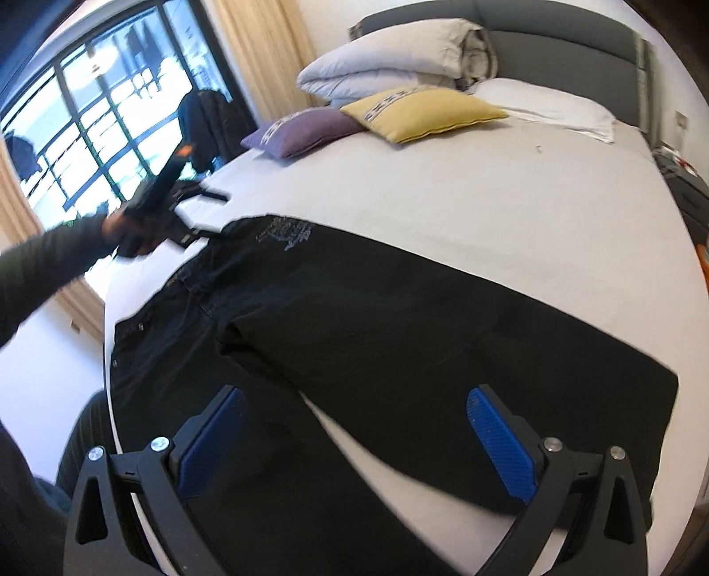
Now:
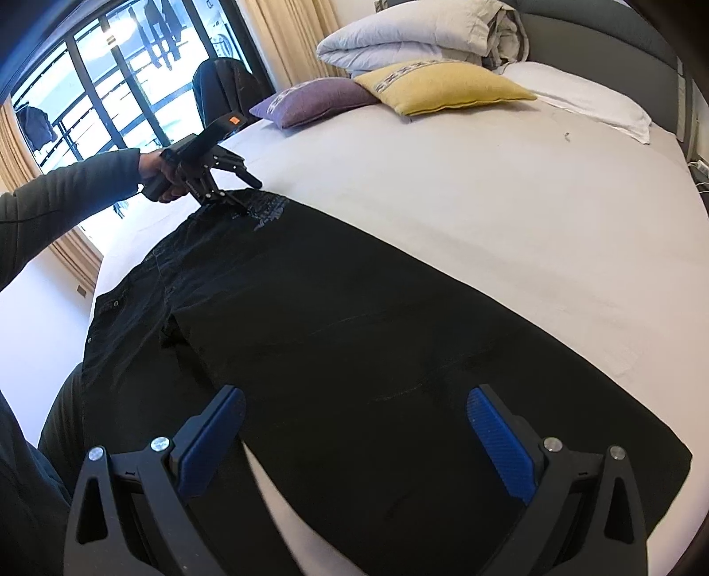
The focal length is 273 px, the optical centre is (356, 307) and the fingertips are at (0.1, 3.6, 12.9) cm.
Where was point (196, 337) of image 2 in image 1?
[264, 340]
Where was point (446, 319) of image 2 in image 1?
[471, 303]
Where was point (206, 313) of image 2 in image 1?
[268, 319]
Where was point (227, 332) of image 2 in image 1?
[295, 332]
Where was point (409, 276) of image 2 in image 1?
[434, 275]
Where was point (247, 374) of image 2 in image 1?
[311, 372]
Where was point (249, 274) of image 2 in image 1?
[295, 286]
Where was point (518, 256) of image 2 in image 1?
[515, 252]
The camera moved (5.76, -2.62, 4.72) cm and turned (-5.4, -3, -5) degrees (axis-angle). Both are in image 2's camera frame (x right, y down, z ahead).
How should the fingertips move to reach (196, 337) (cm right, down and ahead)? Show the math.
Same point in image 1: (264, 340)
Lens distortion: too large to triangulate
Estimated depth ≈ 19.9 cm
Right of the camera ≈ -13.3 cm
Down from the camera ≈ 2.5 cm
Offset = (right, down, depth) − fingertips = (-13.3, 2.5, 19.9) − (0.1, 3.6, 12.9) = (-13.4, -1.1, 7.0) cm
Between the fingers? no
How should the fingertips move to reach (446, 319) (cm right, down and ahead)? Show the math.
Same point in image 1: (471, 303)
Lens distortion: too large to triangulate
Estimated depth ≈ 19.1 cm
Right of the camera ≈ 6.6 cm
Down from the camera ≈ 0.9 cm
Offset = (right, down, depth) − fingertips = (6.6, 0.9, 19.1) − (0.1, 3.6, 12.9) = (6.5, -2.7, 6.2) cm
Between the fingers? no
